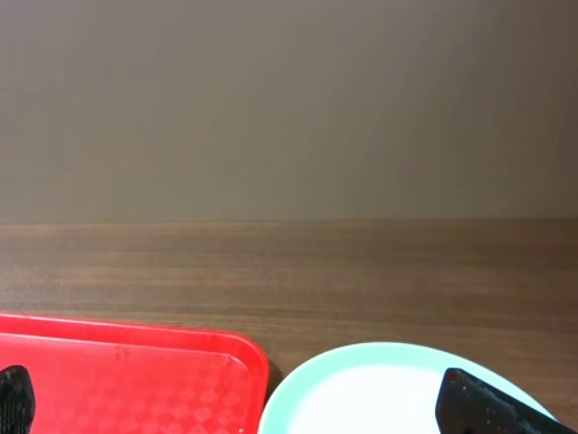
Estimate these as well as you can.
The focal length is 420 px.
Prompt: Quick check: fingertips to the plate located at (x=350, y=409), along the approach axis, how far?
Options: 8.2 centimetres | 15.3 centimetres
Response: 15.3 centimetres

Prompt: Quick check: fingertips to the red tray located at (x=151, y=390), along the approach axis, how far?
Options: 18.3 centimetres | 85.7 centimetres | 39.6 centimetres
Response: 18.3 centimetres

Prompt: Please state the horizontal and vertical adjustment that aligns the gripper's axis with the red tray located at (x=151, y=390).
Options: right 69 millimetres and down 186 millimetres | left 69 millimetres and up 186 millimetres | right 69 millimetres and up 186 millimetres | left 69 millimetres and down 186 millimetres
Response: left 69 millimetres and down 186 millimetres

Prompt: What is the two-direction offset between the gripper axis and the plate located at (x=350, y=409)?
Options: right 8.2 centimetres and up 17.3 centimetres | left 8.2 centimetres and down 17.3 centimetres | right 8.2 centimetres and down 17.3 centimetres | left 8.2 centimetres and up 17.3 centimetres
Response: right 8.2 centimetres and down 17.3 centimetres

